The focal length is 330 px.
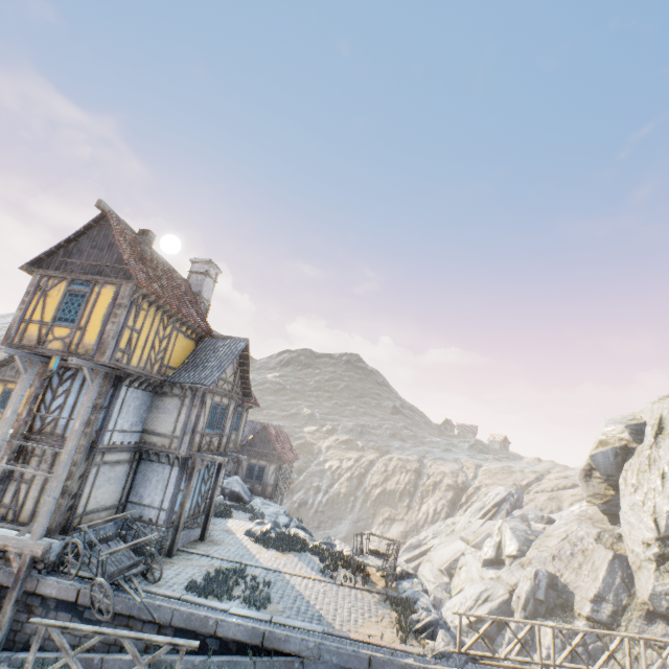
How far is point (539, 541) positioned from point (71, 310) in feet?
132

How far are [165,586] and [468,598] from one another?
28506 millimetres

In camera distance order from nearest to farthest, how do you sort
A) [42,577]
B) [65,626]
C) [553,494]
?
[65,626], [42,577], [553,494]

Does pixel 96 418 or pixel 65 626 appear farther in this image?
pixel 96 418

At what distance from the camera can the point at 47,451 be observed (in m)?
12.6

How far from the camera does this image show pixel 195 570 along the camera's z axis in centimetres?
1309

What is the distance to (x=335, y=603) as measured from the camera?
12312 millimetres

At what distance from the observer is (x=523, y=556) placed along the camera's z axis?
30875 mm

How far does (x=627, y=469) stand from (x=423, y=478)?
3895 cm

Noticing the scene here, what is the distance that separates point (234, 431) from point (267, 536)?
6532 millimetres

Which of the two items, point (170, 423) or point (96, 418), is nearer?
point (96, 418)

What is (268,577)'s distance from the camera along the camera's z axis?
13.5 m

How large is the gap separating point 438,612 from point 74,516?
13.8 m

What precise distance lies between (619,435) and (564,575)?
12.4m

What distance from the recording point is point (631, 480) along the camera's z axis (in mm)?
25078

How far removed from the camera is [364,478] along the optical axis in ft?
202

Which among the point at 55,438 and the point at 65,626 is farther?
the point at 55,438

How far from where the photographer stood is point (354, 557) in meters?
14.7

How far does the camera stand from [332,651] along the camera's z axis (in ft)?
31.7

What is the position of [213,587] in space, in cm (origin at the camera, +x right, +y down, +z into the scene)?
(-413, 867, 1145)

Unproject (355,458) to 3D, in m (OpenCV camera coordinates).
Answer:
(4.39, 25.39, 68.56)

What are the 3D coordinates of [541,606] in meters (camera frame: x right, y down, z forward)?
(15.79, 20.72, 25.45)

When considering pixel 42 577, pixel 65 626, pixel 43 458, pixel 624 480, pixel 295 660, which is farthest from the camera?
pixel 624 480
